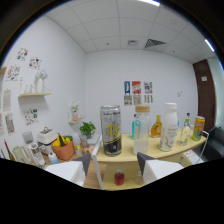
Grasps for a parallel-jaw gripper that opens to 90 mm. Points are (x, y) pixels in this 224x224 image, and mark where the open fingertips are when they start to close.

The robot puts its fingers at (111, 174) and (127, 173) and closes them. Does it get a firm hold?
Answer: Yes

